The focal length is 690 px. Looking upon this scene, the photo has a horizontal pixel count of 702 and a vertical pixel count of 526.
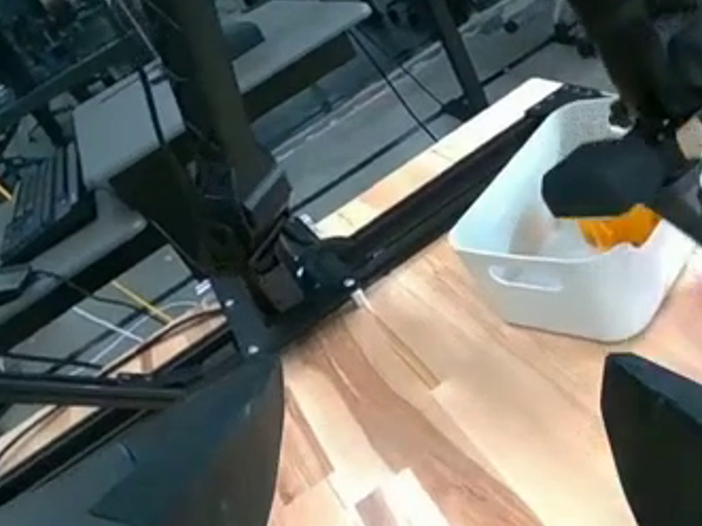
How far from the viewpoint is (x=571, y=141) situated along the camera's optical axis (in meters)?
0.59

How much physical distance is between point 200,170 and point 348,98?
318.8 centimetres

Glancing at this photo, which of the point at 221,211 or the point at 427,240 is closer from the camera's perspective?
the point at 221,211

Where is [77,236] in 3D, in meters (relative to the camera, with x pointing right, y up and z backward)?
(-0.393, 0.039, -1.009)

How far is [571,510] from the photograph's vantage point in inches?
14.88

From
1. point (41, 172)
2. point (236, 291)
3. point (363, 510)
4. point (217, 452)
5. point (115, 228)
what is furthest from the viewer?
point (41, 172)

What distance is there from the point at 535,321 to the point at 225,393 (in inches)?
16.82

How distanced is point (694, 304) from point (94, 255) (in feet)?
2.47

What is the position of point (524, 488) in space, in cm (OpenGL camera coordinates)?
(10.4, -13.5, -40.4)

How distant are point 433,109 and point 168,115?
8.935 feet

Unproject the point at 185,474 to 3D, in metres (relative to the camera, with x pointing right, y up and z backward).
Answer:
(-0.016, -0.021, -0.068)

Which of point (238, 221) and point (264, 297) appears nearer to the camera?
point (238, 221)

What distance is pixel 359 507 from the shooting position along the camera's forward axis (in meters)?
0.45

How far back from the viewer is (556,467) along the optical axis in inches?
15.91

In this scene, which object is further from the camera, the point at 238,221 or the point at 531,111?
the point at 531,111

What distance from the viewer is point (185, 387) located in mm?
637

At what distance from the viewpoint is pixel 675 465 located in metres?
0.08

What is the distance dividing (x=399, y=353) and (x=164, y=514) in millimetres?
503

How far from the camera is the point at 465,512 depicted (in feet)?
1.35

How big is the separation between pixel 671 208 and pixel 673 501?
355 millimetres

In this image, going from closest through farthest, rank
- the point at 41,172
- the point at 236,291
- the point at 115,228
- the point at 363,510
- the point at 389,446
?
the point at 363,510
the point at 389,446
the point at 236,291
the point at 115,228
the point at 41,172

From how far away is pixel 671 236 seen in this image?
0.45 metres

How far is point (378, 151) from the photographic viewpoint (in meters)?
3.11
